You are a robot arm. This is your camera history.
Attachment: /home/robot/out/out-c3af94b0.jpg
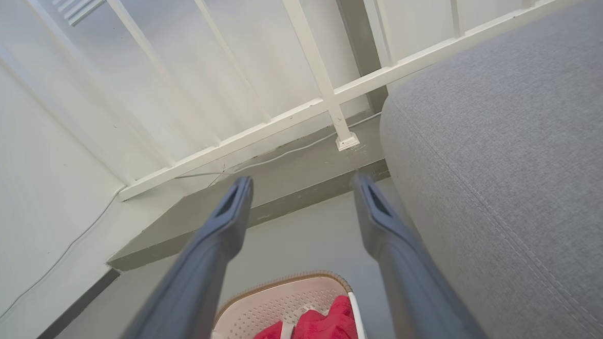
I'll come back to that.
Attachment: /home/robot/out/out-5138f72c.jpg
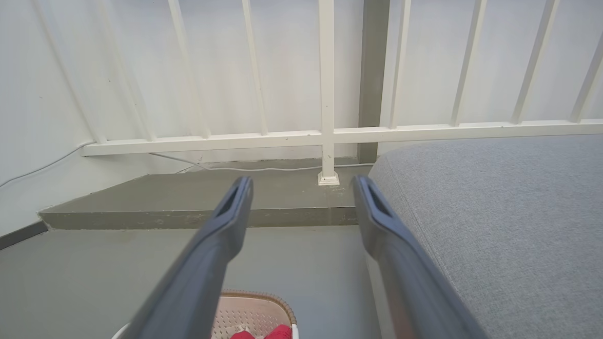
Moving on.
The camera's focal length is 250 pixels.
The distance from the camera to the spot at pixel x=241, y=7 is eighty-two centimetres.
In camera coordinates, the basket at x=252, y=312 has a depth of forty-seven centimetres.
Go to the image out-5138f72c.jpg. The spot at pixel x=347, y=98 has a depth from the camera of ninety-nine centimetres.
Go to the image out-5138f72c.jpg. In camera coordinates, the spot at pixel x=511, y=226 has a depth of twenty-eight centimetres.
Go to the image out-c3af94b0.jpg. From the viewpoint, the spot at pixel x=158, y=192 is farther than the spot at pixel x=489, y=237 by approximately seventy-eight centimetres.
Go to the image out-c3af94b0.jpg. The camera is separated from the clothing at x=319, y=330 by forty centimetres.
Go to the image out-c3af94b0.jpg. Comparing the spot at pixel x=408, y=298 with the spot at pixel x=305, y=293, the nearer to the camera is the spot at pixel x=408, y=298.
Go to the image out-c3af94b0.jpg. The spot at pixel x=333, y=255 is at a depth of sixty-four centimetres.
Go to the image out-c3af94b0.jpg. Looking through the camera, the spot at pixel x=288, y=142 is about one hundred eight centimetres away.
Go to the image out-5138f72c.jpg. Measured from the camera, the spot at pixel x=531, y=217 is twenty-nine centimetres away.
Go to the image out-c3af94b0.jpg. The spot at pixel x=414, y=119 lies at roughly thirty-eight centimetres from the camera.
